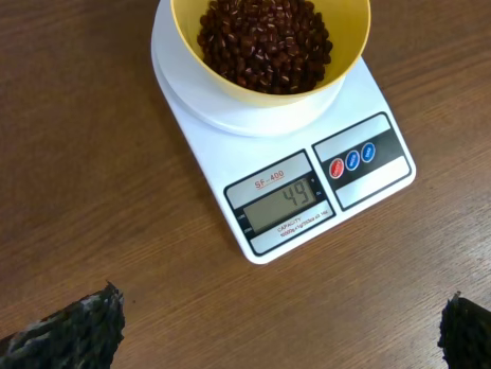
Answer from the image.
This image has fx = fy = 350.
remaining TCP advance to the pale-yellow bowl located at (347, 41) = 179 millimeters.
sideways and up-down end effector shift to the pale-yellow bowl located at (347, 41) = 40 millimeters right; 61 millimeters up.
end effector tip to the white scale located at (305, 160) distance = 172 millimeters.
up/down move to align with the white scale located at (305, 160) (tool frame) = 20 millimeters down.
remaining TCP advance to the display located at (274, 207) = 150 millimeters.
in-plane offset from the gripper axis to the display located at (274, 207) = 10 millimeters left; 49 millimeters down.
